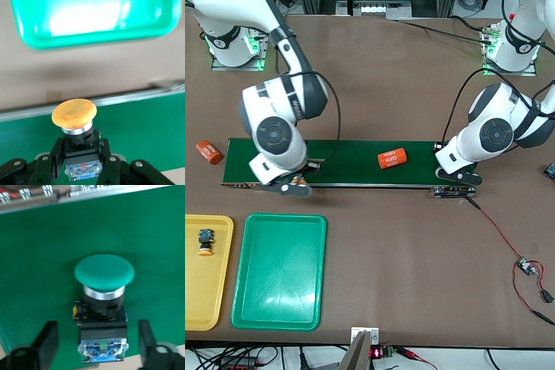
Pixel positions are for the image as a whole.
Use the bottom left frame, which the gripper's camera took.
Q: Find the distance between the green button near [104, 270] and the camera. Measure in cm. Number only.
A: 14.7
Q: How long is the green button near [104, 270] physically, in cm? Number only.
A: 4.1
